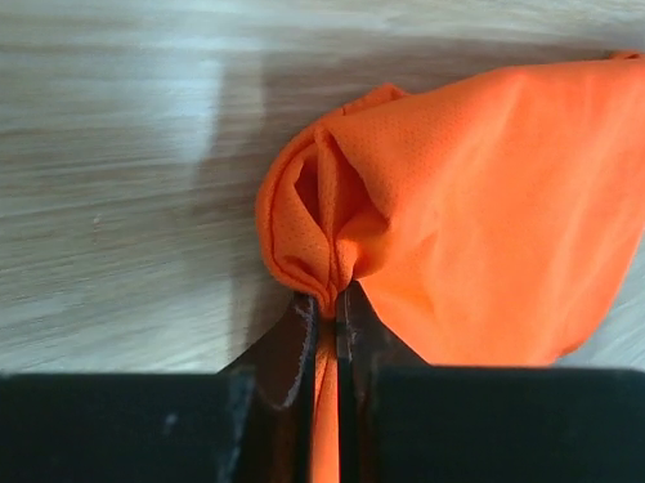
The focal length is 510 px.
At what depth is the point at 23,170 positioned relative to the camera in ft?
0.34

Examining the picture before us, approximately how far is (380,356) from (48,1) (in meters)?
0.09

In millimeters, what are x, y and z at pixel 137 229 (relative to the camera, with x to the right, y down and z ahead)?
(-45, -3, 126)

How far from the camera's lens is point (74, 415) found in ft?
0.11

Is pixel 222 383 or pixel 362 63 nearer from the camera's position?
pixel 222 383

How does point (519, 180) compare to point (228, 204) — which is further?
point (519, 180)

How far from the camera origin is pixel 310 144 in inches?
5.36

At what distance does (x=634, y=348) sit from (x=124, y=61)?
557mm

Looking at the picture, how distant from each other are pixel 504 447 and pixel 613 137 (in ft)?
0.71

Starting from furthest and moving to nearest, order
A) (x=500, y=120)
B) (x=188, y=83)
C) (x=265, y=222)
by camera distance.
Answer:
(x=500, y=120)
(x=265, y=222)
(x=188, y=83)

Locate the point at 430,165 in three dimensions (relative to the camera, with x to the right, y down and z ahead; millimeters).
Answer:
(30, -21, 139)

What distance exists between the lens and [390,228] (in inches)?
5.50

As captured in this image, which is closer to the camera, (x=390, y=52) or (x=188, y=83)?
(x=188, y=83)

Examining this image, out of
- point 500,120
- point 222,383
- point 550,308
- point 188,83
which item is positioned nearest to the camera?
point 222,383

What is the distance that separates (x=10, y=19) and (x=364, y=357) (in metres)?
0.09

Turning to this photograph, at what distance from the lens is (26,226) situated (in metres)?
0.11

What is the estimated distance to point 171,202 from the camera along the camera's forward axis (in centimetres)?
12.8

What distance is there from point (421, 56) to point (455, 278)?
8.3cm

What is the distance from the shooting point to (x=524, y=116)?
0.549ft

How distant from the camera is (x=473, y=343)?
0.715 feet

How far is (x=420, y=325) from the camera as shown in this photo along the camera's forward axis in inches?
7.37

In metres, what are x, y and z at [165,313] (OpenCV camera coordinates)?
(-0.043, 0.020, 0.143)

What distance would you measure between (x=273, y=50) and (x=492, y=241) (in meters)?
0.12
